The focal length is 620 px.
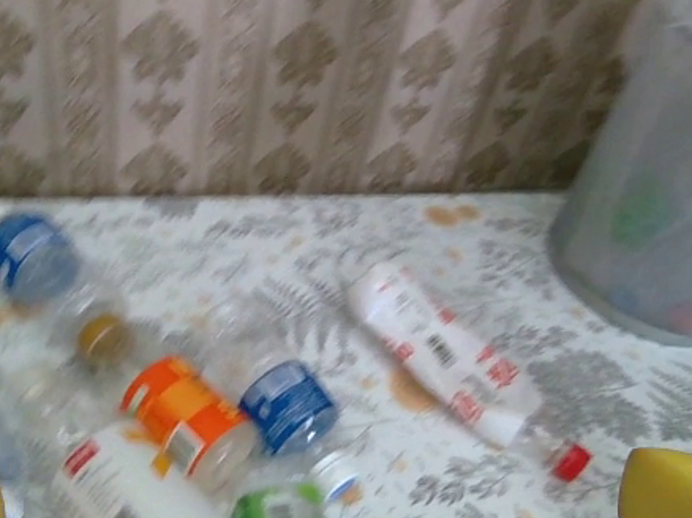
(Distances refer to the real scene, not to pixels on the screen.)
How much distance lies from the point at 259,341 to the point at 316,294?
0.358ft

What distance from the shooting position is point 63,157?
0.581m

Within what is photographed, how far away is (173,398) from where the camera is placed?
15.68 inches

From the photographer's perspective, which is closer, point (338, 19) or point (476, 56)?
point (338, 19)

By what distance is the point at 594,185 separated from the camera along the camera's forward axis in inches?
25.68

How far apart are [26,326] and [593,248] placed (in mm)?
550

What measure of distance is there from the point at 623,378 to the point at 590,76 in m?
0.374

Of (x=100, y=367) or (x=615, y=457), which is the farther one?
(x=615, y=457)

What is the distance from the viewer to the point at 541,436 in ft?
1.740

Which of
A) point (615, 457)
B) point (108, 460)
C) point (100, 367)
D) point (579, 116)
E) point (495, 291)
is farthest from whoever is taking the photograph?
point (579, 116)

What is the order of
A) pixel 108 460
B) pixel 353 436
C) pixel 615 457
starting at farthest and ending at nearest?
pixel 615 457, pixel 353 436, pixel 108 460

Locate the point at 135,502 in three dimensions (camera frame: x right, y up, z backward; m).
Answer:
(-0.118, -0.136, -0.333)

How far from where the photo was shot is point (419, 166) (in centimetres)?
77.0

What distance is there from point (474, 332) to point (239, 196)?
0.305 metres

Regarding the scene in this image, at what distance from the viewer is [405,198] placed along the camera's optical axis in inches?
29.54

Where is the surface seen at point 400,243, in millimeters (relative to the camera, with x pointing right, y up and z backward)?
(58, 16, -681)

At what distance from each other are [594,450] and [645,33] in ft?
1.214

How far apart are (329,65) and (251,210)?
6.73 inches

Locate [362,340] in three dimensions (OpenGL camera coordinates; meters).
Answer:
(0.014, -0.074, -0.561)

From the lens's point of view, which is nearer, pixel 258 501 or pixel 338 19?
pixel 258 501

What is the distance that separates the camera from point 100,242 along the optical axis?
0.569 metres

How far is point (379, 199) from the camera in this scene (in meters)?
0.735

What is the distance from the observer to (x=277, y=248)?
2.053 feet
